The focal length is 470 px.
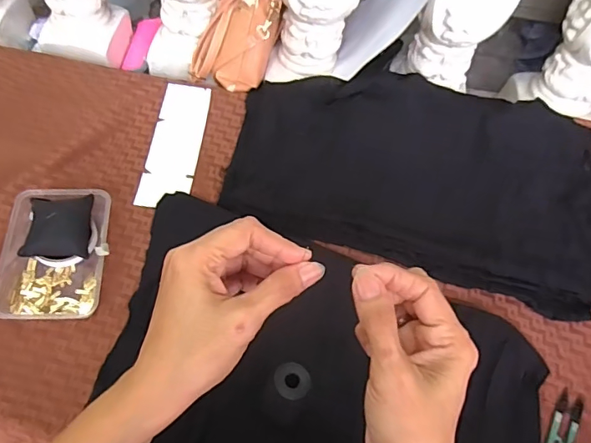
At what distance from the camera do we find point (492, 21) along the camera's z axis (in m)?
0.678

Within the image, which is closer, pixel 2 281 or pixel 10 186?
pixel 2 281

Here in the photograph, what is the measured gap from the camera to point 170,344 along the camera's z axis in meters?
0.259

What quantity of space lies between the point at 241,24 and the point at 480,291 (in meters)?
0.513

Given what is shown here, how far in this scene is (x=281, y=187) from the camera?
655 mm

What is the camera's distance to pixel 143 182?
25.37 inches

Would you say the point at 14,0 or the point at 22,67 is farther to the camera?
the point at 14,0

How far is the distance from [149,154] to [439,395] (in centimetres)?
52.9

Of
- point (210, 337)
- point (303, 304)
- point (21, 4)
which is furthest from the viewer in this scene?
point (21, 4)

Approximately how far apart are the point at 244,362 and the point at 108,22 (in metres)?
0.656

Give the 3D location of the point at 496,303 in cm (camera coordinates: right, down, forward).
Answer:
(24.3, 10.2, 61.9)

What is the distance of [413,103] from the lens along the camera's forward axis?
0.743 metres

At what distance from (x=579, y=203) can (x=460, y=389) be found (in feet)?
1.655

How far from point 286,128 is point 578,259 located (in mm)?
415

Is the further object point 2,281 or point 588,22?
point 588,22

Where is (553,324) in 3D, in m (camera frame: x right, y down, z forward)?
(0.306, 0.126, 0.615)

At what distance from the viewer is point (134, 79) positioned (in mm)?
742

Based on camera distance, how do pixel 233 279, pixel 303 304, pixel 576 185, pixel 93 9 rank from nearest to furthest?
pixel 233 279 < pixel 303 304 < pixel 576 185 < pixel 93 9

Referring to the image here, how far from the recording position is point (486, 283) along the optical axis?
623 millimetres

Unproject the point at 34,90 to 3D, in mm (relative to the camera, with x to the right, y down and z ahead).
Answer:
(-405, -202, 688)

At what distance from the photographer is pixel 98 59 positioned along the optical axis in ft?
2.640

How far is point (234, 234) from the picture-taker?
284 mm

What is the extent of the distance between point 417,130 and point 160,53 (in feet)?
1.471
